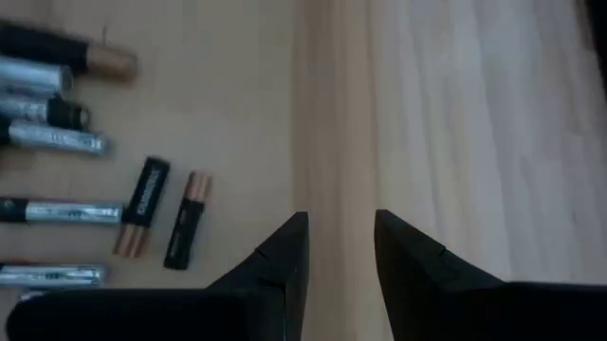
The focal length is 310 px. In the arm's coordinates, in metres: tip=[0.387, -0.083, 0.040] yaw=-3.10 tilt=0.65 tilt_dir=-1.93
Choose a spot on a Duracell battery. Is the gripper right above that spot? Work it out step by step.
Duracell battery: pixel (137, 217)
Going straight down, the gripper lands at: (300, 229)
Gap right in the picture ≈ -0.071 m
Gap up in the picture ≈ 0.003 m
Picture right, in the arm's axes = (cos(yaw), sin(yaw)) = (cos(-3.10), sin(-3.10)) = (-0.999, -0.042)
Picture up, in the arm's axes = (-sin(yaw), cos(yaw)) = (0.042, -0.999)
Move = gap right × picture right + gap up × picture up = -0.071 × (-0.999, -0.042) + 0.003 × (0.042, -0.999) = (0.071, 0.000) m
New position = tip + move = (0.387, -0.083) + (0.071, 0.000) = (0.458, -0.083) m
Distance to move = √(0.071² + 0.000²) = 0.071 m
Lined up (within 0.02 m)? 0.071 ≥ 0.02, so no
